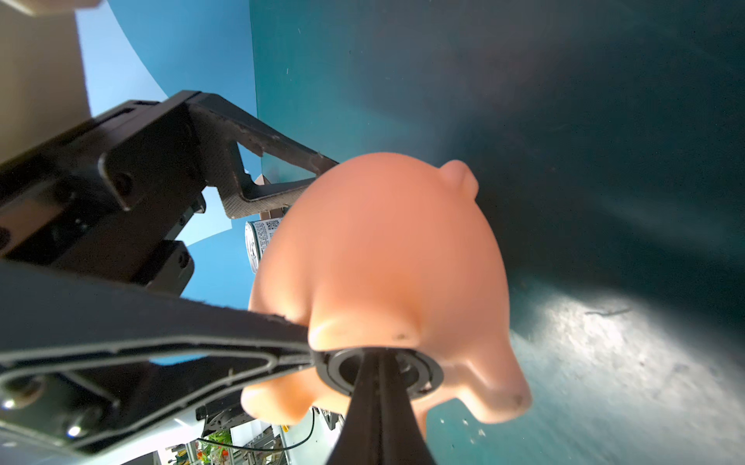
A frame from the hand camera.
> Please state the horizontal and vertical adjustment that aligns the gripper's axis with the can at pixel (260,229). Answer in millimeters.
left 152, then down 78
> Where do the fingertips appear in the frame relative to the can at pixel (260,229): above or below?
below
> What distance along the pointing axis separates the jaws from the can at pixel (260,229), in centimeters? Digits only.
24.7
